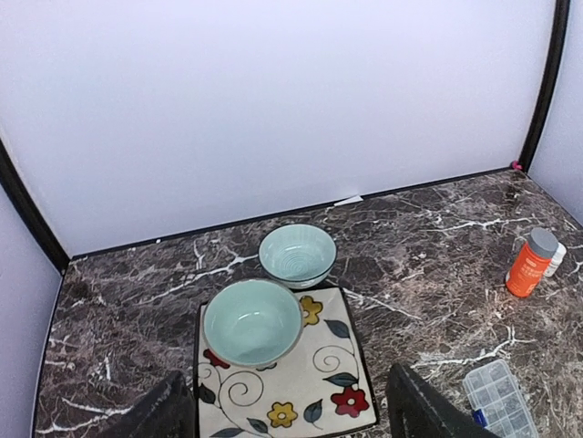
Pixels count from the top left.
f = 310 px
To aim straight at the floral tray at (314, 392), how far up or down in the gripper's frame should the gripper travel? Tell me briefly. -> Around 235 mm down, I think.
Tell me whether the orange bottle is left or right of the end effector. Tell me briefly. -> Right for the orange bottle.
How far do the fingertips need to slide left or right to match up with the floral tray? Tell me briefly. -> About 33 mm right, I think.
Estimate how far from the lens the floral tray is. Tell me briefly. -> That's 332 mm.
